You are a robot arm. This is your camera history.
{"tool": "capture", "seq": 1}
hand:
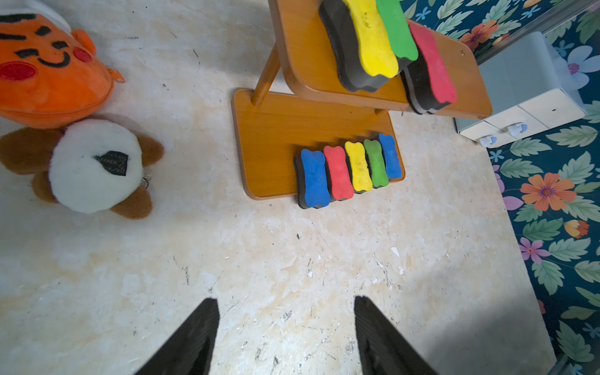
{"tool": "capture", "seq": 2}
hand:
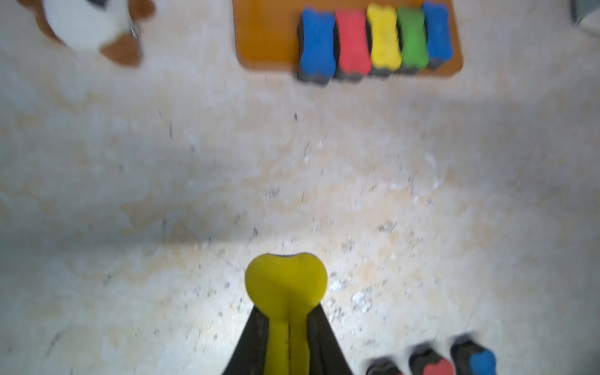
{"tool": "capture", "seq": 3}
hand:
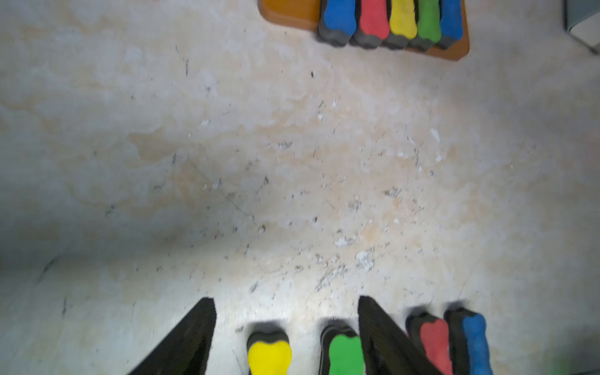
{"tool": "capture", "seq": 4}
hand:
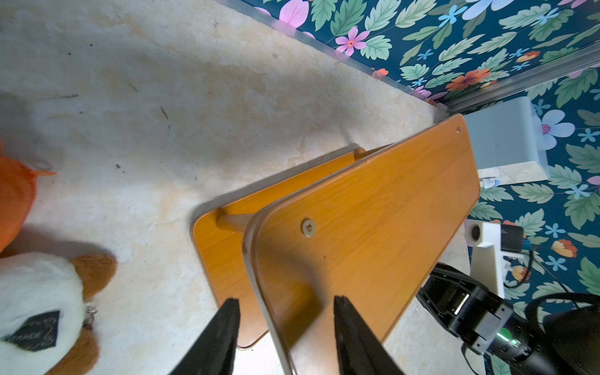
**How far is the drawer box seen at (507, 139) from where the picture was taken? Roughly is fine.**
roughly 433 mm

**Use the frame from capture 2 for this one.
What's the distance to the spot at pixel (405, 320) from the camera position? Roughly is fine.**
roughly 235 mm

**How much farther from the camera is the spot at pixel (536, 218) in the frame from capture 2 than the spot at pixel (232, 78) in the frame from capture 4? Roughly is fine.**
50 mm

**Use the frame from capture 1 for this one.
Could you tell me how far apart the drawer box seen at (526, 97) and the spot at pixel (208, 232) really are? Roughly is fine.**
roughly 631 mm

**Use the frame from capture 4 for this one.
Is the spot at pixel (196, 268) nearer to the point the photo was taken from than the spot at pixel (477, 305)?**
yes

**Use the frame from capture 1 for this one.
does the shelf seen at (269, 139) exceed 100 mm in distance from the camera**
yes

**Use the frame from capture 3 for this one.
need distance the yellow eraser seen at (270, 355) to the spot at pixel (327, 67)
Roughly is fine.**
roughly 277 mm

